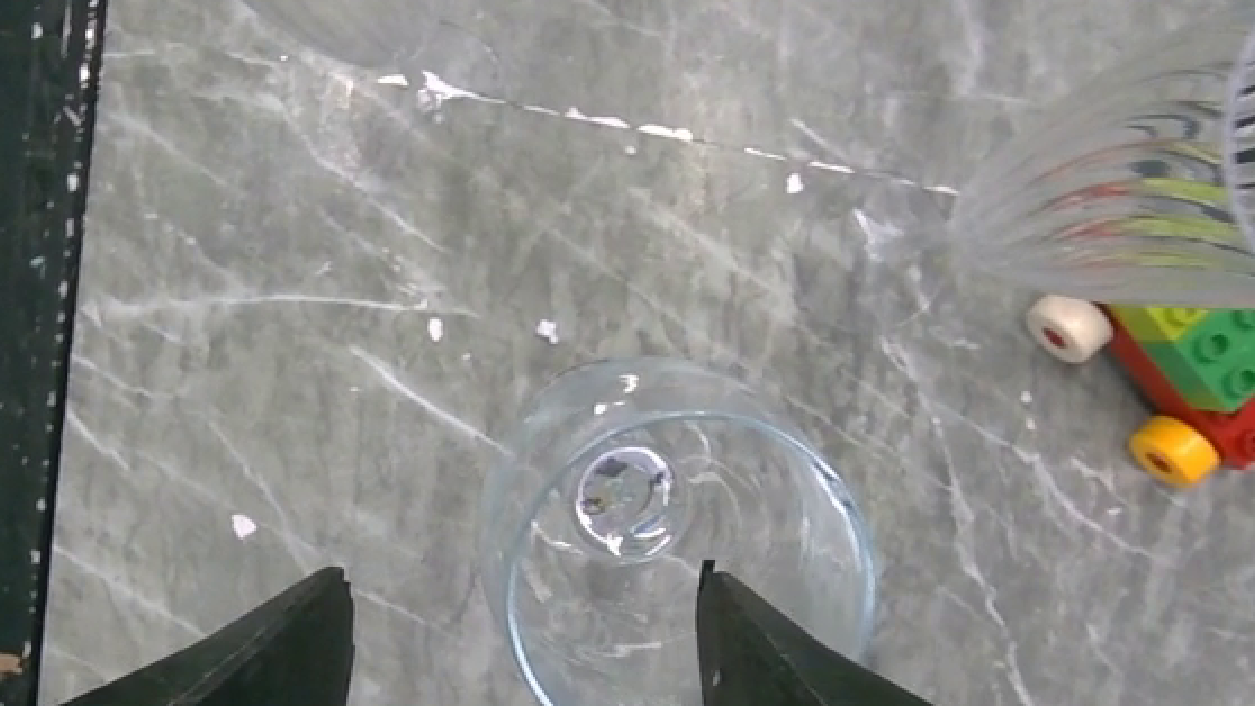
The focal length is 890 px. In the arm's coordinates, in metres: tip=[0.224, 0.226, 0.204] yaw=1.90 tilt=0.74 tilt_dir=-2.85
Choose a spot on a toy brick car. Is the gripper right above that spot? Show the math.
Toy brick car: at (1188, 358)
Spot straight below the gripper: (526, 463)
Error right in the image ~ 0.220 m
Error up in the image ~ 0.040 m
Image right, in the arm's axes = (cos(yaw), sin(yaw)) = (cos(1.90), sin(1.90)) = (-0.323, 0.946)
Image up, in the arm's axes = (-sin(yaw), cos(yaw)) = (-0.946, -0.323)
Move = error right * image right + error up * image up = 0.220 * (-0.323, 0.946) + 0.040 * (-0.946, -0.323) = (-0.109, 0.195) m
Goal = tip + move = (0.224, 0.226) + (-0.109, 0.195) = (0.115, 0.421) m
Distance to move = sqrt((-0.109)**2 + 0.195**2) = 0.223 m
Lined up (within 0.02 m)? 0.223 >= 0.02, so no
